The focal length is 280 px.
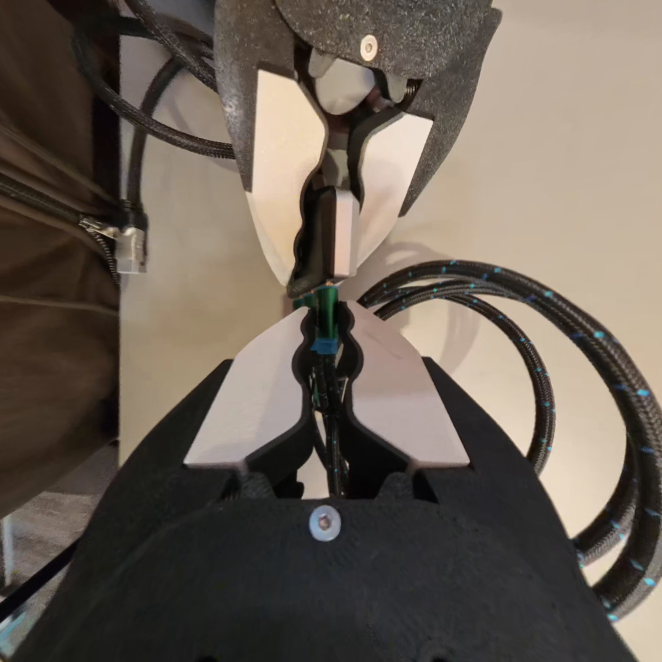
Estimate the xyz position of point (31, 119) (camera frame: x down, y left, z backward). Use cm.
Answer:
(-13.1, 18.6, -17.2)

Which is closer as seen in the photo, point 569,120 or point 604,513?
point 604,513

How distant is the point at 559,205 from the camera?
0.187m

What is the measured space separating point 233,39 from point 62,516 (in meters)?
2.082

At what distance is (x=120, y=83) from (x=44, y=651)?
0.337 meters

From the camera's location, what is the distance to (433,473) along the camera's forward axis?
0.062 metres

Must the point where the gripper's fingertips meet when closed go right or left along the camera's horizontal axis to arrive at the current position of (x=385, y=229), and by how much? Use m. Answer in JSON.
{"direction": "right", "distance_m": 0.029}

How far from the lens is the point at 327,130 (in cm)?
10.8

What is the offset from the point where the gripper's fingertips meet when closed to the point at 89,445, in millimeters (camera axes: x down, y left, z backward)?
(123, 241, -133)

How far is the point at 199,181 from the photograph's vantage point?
0.723 ft

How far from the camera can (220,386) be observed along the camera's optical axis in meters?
0.084

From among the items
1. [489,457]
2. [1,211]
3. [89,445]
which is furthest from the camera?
[89,445]

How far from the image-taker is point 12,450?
199mm

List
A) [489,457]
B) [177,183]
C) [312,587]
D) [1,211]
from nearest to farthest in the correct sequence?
[312,587] < [489,457] < [1,211] < [177,183]

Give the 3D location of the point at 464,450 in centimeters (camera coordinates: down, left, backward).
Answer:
(2.8, -3.2, -6.6)

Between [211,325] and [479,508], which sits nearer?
[479,508]

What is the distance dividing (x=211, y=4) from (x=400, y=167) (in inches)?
8.58

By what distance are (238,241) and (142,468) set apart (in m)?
0.192

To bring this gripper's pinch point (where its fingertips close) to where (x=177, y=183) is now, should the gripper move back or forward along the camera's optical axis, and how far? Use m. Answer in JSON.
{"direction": "forward", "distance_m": 0.079}

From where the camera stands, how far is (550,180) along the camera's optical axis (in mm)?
186

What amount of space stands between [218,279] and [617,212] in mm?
287

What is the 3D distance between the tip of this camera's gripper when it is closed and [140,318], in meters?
0.192

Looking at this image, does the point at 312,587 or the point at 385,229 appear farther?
the point at 385,229

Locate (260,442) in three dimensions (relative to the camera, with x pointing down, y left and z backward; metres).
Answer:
(0.027, 0.017, -0.068)

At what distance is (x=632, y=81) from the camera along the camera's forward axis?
6.82 inches

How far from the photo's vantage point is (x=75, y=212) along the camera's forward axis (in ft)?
0.666

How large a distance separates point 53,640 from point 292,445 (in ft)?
0.150
